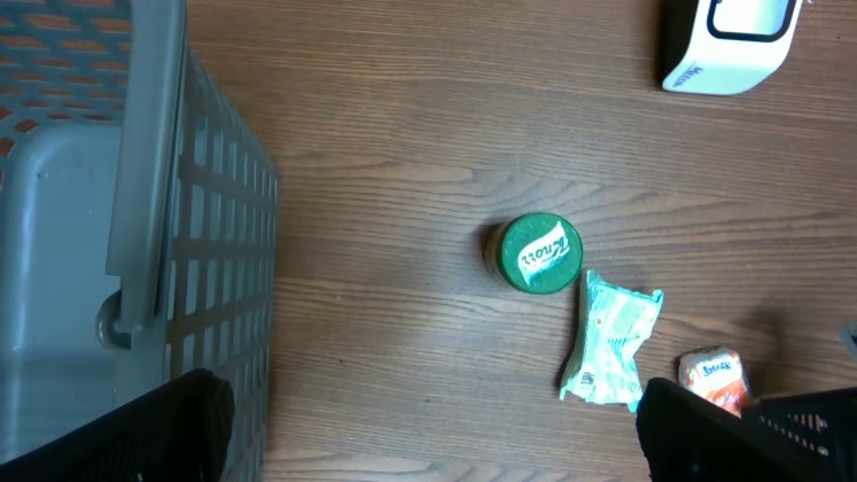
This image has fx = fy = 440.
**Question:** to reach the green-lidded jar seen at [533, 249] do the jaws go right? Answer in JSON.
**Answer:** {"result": true}

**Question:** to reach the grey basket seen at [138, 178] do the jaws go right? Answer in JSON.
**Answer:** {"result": false}

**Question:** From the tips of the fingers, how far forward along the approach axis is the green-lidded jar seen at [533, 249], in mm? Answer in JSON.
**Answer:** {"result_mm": 228}

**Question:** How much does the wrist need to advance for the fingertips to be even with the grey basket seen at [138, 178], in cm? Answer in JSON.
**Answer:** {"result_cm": 7.2}

